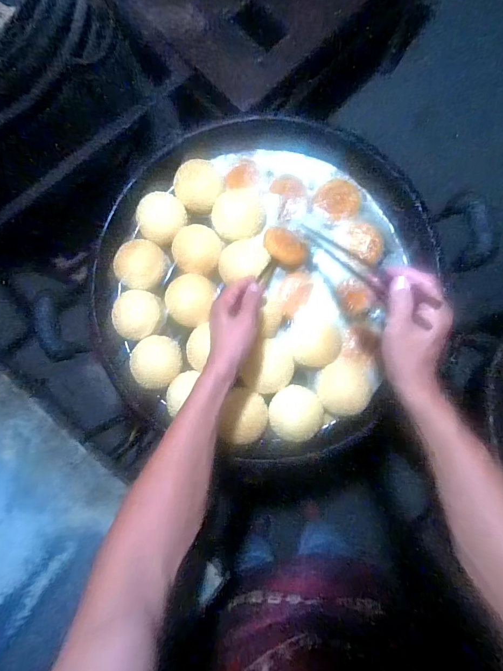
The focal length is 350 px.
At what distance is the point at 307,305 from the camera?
26.10 inches

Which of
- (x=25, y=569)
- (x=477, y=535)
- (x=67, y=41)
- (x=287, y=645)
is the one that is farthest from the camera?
(x=67, y=41)

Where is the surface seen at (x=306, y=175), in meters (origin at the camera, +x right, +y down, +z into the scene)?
(0.110, -0.317, 0.695)

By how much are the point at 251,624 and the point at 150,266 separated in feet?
2.06

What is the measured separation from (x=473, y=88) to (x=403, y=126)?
11.0cm

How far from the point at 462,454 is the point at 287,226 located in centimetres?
48.4

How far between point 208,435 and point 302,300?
0.34 metres

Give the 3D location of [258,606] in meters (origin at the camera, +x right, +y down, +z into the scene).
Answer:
(0.012, 0.491, 0.631)

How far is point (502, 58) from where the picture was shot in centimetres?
47.9

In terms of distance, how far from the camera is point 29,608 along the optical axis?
53.1cm

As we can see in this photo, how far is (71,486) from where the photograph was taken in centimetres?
53.5

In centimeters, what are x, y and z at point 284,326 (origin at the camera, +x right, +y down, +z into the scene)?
(6.1, -1.7, 65.8)

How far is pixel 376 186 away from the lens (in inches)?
26.23

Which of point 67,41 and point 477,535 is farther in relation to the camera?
point 67,41

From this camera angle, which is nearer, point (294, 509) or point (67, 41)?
point (67, 41)

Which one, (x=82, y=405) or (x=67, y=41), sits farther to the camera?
(x=67, y=41)

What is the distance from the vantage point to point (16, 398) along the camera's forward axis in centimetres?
56.3

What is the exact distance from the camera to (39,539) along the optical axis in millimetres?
537

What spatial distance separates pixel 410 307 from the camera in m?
0.39

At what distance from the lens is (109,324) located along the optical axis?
25.99 inches

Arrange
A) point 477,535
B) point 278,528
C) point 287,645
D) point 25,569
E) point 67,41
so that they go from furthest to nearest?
point 278,528 > point 67,41 > point 25,569 > point 287,645 > point 477,535

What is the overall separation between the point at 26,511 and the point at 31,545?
0.05 metres

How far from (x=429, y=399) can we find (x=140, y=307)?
0.48 m
